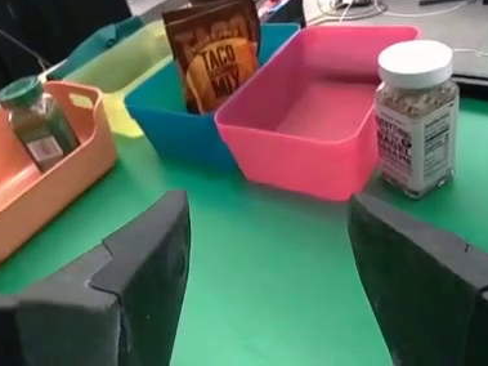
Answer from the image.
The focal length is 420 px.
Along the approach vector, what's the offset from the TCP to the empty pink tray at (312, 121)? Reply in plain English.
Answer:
For the fingertips to be even with the empty pink tray, the arm must advance 12.2in.
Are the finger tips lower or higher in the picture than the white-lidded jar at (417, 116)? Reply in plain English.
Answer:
In the picture, the finger tips appear lower than the white-lidded jar at (417, 116).
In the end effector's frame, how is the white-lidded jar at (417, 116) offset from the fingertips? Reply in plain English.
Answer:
The TCP reaches the white-lidded jar at (417, 116) after a tool-frame translation of 4.2in right, 1.1in down and 6.4in forward.
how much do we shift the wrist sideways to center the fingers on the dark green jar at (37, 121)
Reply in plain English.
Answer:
Lining my fingers up with the dark green jar at (37, 121) takes a sideways move of 8.2in left.
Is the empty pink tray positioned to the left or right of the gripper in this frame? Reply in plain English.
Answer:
To center on the empty pink tray, the arm must translate right.
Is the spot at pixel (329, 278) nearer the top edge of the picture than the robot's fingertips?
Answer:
No.
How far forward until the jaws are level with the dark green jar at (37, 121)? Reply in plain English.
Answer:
The dark green jar at (37, 121) lies ahead of the gripper tips, along the gripper axis, by 11.8in.
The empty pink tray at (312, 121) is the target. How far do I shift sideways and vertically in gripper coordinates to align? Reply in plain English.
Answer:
To center the empty pink tray at (312, 121) on the tool axis, the gripper moves 2.6in right and 3.2in down.
